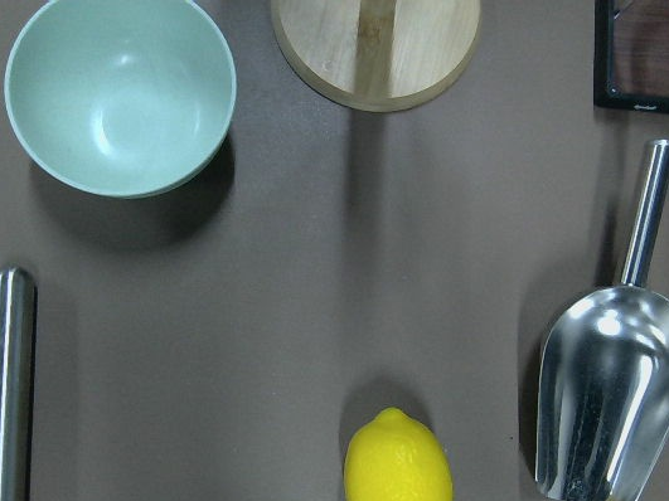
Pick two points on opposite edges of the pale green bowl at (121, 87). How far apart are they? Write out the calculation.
Real span ≈ 13.2 cm
Edges: (5, 98), (234, 98)
Span in pixels = 234 − 5 = 229 px
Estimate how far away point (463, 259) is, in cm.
40.4
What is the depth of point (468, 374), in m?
0.396
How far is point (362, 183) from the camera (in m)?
0.405
